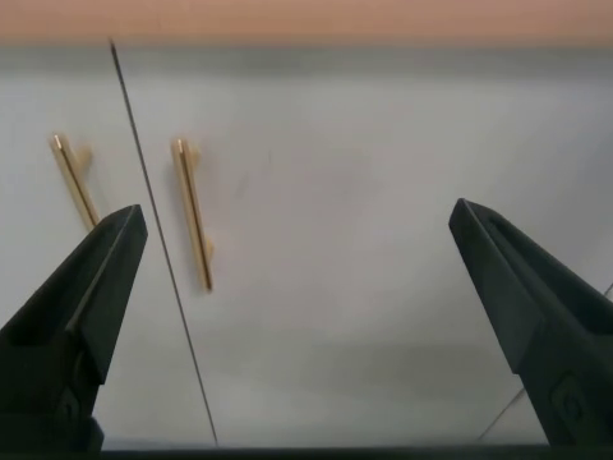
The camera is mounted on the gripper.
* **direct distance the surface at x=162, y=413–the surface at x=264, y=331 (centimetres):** 30.5
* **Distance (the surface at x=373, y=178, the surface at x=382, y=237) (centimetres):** 6.0
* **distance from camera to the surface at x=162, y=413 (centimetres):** 60.5
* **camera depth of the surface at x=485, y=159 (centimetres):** 27.3
